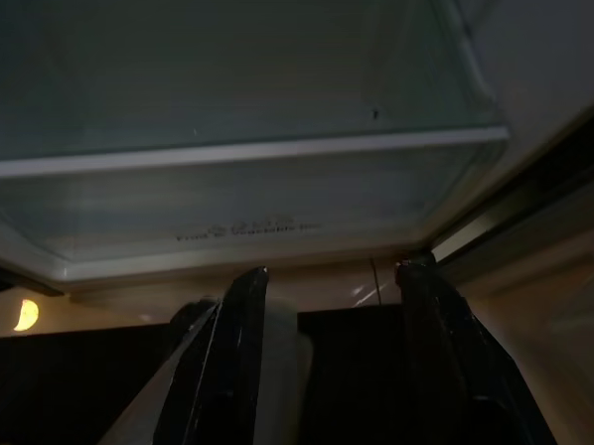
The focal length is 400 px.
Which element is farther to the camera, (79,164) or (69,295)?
(69,295)

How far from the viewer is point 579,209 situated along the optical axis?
259 millimetres

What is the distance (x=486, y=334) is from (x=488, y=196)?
13.20 inches

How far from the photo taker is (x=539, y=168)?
0.313 metres

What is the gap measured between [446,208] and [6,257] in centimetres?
46.4

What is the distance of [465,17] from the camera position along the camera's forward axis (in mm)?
342

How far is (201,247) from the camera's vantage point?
0.470 metres

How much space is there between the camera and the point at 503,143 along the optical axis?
318mm

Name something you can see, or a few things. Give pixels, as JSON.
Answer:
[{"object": "bottom drawer", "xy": [237, 207]}]

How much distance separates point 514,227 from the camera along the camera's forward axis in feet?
1.082

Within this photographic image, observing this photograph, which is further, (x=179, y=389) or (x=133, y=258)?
(x=133, y=258)

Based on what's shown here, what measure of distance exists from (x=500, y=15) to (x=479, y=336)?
1.015 ft

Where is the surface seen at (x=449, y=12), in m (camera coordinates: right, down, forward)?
(0.140, -0.193, 0.363)

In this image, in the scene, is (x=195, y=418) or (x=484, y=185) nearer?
(x=195, y=418)

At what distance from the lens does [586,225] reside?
25.8cm

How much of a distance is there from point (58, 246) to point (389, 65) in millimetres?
450

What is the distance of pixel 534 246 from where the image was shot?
31.0 centimetres

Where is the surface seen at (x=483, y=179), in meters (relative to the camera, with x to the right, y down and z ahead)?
(0.170, -0.040, 0.365)
